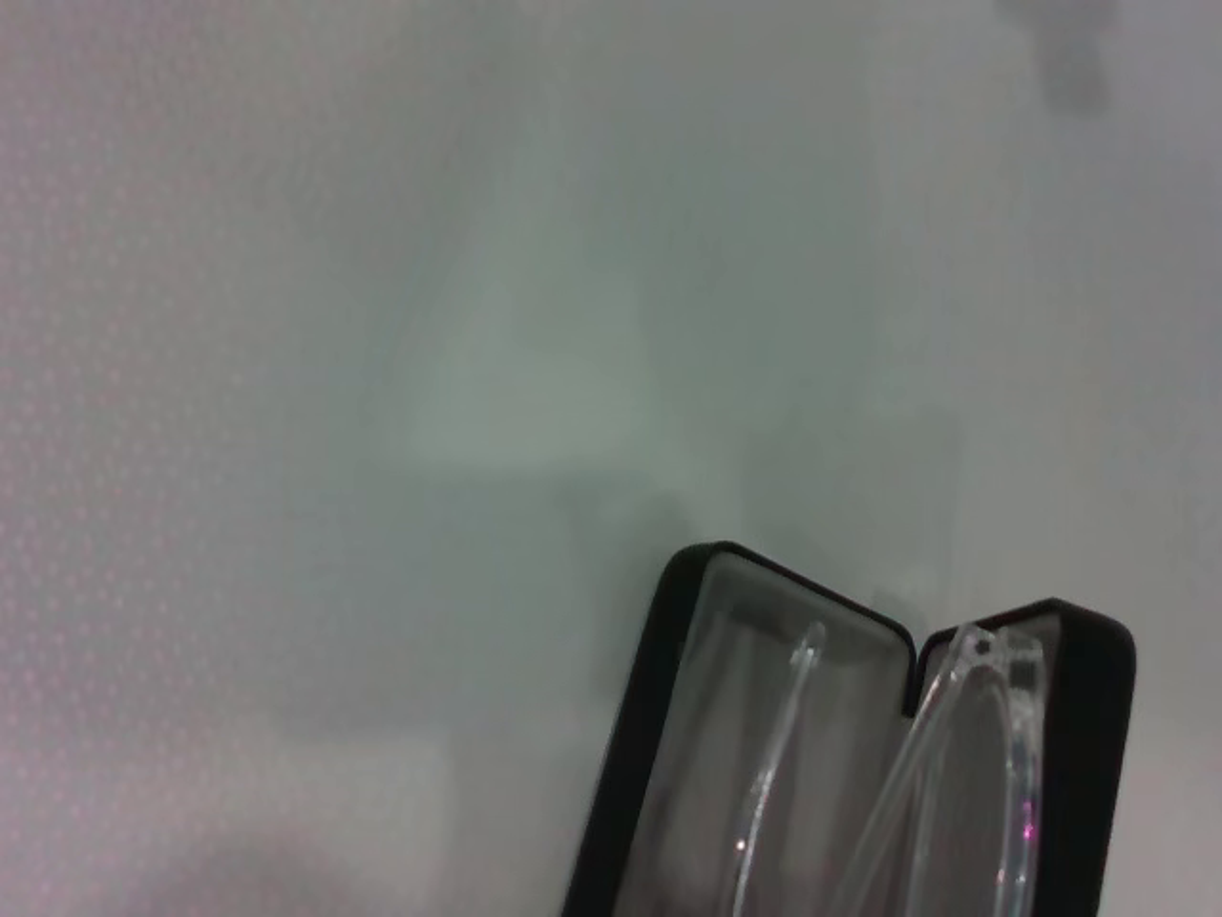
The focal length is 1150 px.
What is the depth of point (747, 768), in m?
0.229
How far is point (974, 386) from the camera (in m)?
0.296
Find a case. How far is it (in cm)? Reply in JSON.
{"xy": [808, 768], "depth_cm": 23.7}
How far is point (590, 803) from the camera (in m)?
0.220
